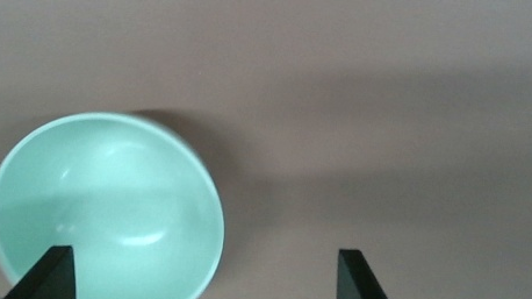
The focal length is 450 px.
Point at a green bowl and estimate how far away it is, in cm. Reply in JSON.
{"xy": [109, 185], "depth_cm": 29.8}
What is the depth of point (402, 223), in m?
0.304
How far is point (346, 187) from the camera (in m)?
0.299
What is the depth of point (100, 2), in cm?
28.0
